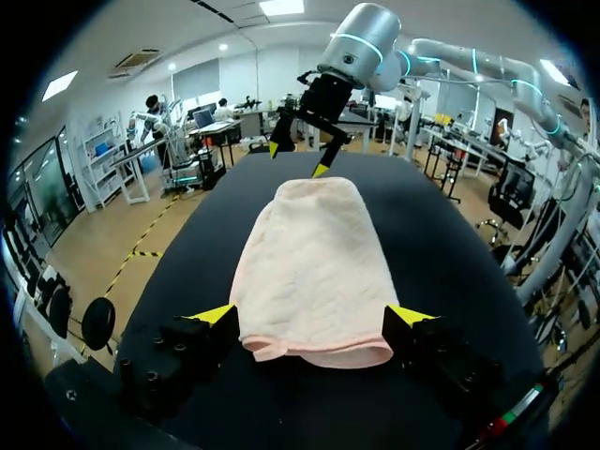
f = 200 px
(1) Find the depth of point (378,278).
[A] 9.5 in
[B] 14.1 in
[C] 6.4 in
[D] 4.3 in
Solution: [A]
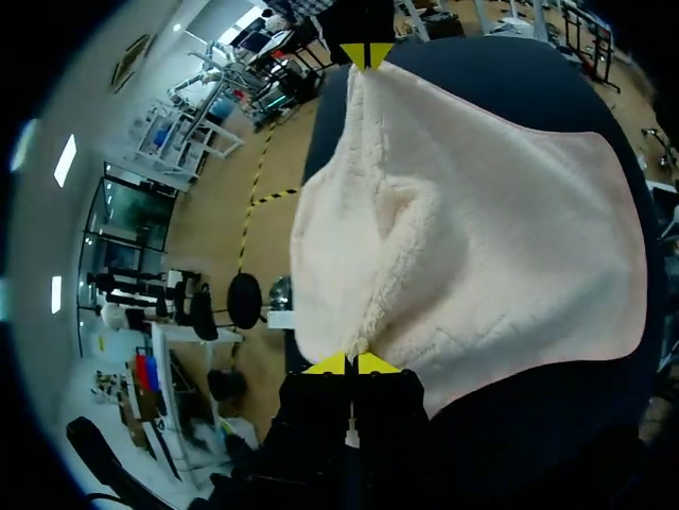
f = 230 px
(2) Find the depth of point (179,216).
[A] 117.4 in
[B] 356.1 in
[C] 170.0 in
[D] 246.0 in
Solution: [A]
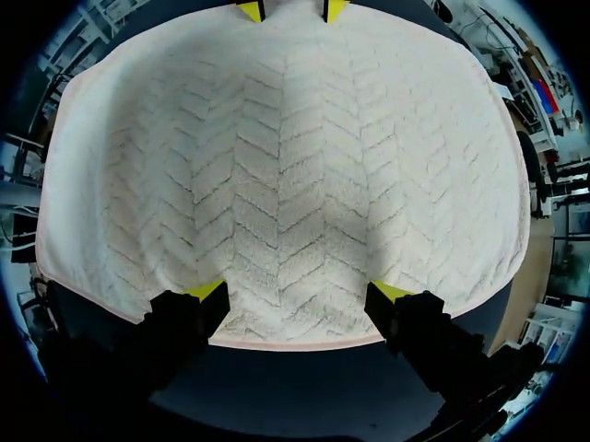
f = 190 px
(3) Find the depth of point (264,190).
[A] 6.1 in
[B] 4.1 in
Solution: [B]
